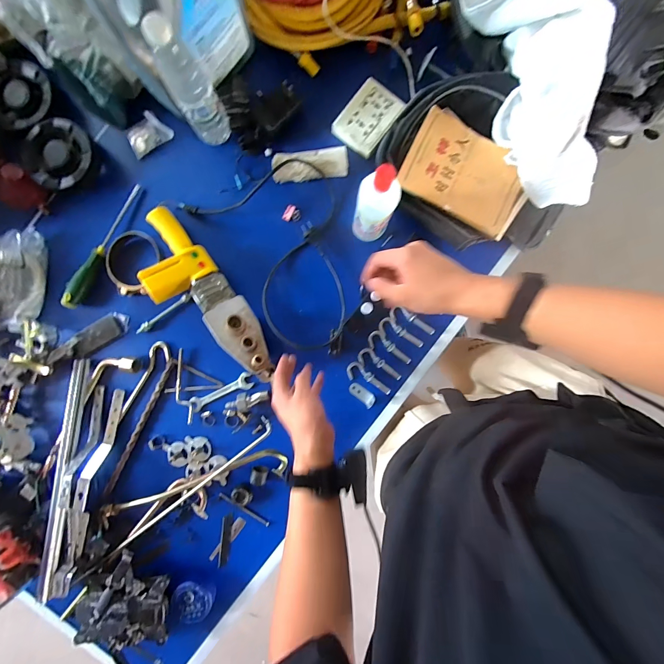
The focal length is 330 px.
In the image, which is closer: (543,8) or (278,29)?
(543,8)

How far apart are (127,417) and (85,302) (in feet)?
0.75

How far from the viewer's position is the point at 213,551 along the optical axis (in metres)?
0.62

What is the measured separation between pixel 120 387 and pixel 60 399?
0.11 meters

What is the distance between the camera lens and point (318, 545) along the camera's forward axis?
390 millimetres

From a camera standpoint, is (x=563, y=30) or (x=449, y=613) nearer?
(x=449, y=613)

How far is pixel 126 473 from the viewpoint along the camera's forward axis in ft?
2.06

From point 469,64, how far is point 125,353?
2.641 feet

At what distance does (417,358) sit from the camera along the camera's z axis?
0.61m

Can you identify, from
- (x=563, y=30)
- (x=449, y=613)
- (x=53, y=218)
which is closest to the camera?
(x=449, y=613)

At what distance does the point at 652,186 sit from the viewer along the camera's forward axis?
1375 mm

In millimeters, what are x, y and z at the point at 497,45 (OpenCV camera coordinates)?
(277, -480, 558)

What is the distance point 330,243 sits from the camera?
60.7cm

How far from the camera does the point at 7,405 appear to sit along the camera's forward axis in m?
0.60

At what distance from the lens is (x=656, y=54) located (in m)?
0.55

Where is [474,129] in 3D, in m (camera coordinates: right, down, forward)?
(0.245, -0.348, 0.572)

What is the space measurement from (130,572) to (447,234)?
810mm

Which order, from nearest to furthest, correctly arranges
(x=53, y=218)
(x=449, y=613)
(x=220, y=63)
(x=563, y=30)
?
(x=449, y=613)
(x=563, y=30)
(x=220, y=63)
(x=53, y=218)

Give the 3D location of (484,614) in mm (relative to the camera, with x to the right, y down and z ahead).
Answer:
(98, 182, 214)

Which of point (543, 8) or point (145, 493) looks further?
point (145, 493)

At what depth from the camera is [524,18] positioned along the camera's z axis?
1.694 ft

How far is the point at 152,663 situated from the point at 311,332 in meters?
0.66

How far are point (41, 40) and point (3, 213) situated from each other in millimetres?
312
